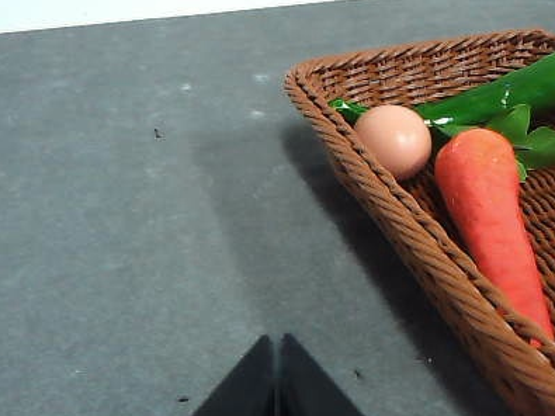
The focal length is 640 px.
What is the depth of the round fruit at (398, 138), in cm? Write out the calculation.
Actual size ≈ 4.5 cm
Endpoints: (369, 109), (425, 165)
Size in pixels = sqrt((425 - 369)^2 + (165 - 109)^2) = 79 px
Distance = focal length * actual size / size in pixels = 640 * 4.5 / 79 = 36.5 cm
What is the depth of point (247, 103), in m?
0.51
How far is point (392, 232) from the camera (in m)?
0.27
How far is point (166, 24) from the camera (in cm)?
68.1
